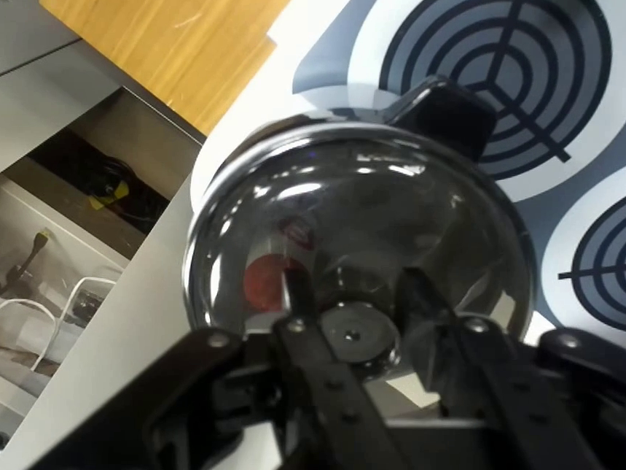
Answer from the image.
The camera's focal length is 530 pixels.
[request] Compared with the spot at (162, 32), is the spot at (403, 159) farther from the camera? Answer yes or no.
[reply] No
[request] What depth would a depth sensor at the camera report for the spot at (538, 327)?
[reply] Depth: 297 millimetres.
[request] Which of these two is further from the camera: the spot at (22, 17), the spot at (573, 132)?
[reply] The spot at (22, 17) is further.
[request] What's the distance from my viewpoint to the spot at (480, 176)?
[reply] Estimated at 180 millimetres.
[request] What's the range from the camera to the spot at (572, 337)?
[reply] I'd say 127 millimetres.
